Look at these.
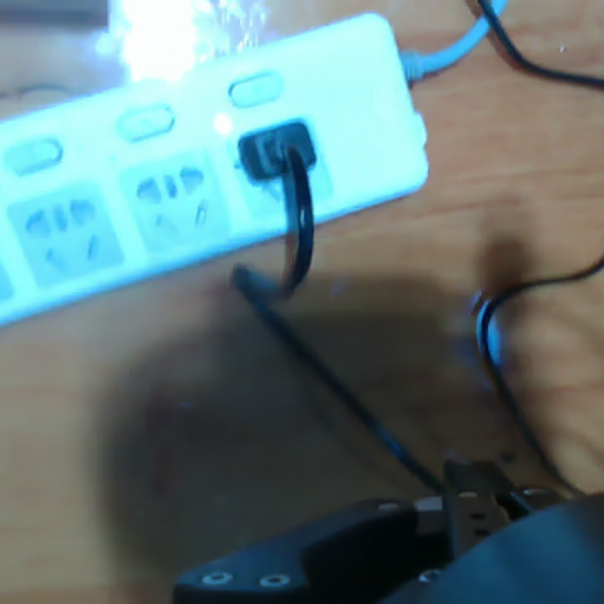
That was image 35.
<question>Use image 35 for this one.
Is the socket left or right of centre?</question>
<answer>left</answer>
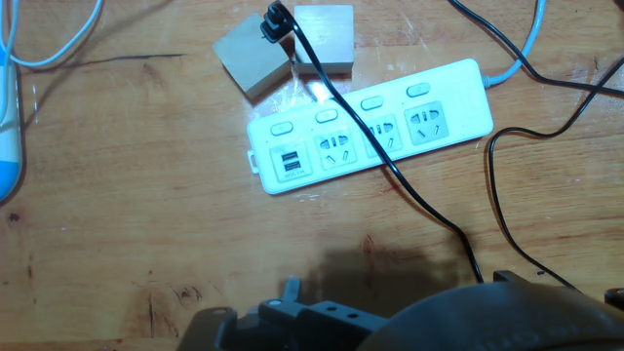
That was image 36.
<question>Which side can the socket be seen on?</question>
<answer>right</answer>
